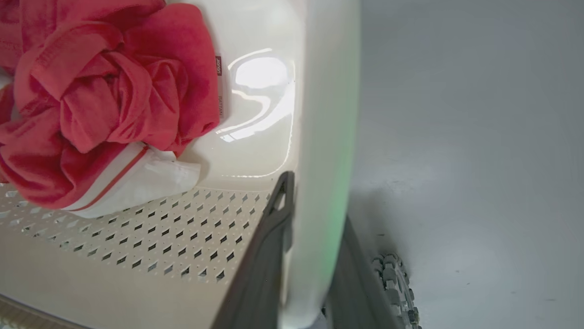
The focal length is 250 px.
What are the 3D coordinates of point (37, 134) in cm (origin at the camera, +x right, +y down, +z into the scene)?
(-17.6, -2.1, 17.0)

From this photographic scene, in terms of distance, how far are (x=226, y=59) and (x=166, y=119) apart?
7.4 centimetres

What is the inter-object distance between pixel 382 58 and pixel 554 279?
0.289 meters

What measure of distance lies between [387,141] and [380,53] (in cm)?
7.5

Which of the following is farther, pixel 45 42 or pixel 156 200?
pixel 156 200

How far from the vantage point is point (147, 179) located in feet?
0.730

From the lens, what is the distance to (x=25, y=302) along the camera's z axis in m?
0.140

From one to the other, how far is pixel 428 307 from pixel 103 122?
1.257ft

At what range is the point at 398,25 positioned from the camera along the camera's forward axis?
182mm

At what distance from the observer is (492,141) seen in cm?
20.1

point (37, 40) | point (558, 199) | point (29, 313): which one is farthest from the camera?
point (558, 199)

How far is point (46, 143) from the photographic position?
0.175 m

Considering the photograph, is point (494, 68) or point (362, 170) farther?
point (362, 170)

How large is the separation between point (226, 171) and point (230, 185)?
0.016m

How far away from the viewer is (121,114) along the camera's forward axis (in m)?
0.176

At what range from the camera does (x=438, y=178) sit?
227 millimetres

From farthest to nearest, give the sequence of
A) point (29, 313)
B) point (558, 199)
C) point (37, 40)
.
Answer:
1. point (558, 199)
2. point (37, 40)
3. point (29, 313)

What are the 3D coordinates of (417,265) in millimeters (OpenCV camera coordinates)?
(143, 115, 277)

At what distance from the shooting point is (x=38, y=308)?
13.8cm

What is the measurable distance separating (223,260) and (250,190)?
0.268ft

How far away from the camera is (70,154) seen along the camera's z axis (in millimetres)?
187

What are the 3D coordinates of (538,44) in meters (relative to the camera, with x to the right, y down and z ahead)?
(0.175, -0.086, 0.164)

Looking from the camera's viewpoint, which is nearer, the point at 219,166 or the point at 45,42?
the point at 45,42
